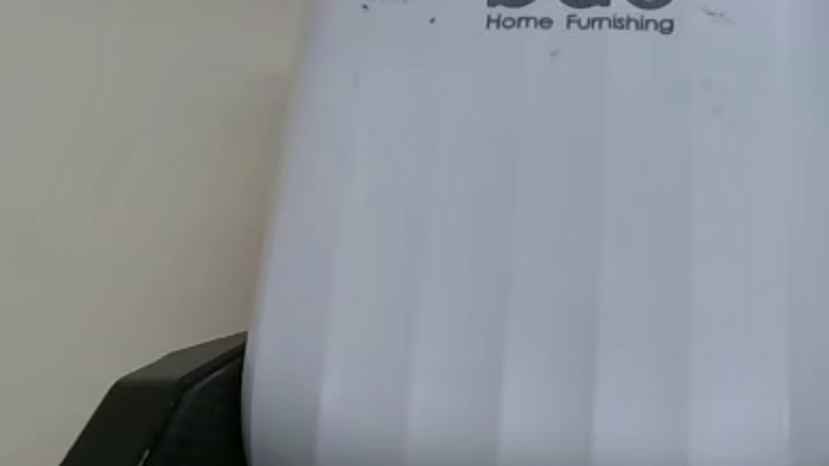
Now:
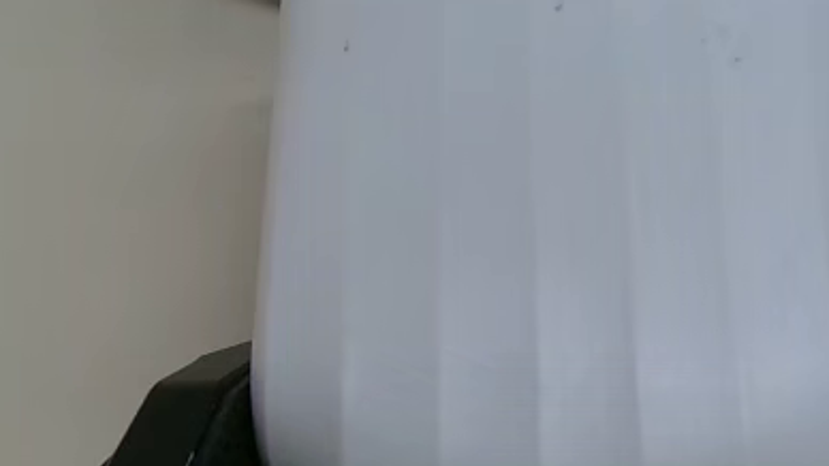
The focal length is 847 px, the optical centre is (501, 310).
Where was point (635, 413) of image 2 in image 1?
moved
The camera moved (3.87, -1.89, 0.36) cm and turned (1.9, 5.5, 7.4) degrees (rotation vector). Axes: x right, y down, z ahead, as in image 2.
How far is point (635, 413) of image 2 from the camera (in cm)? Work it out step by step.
Match in image 1: it moved, so can't triangulate
Depth by eye ≈ 6.7 cm
